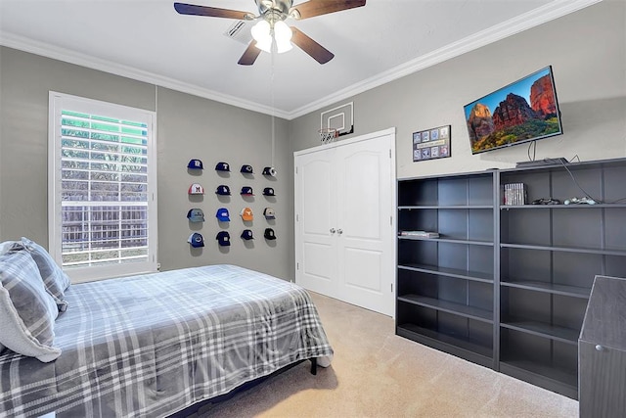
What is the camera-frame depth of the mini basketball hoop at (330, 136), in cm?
414.8
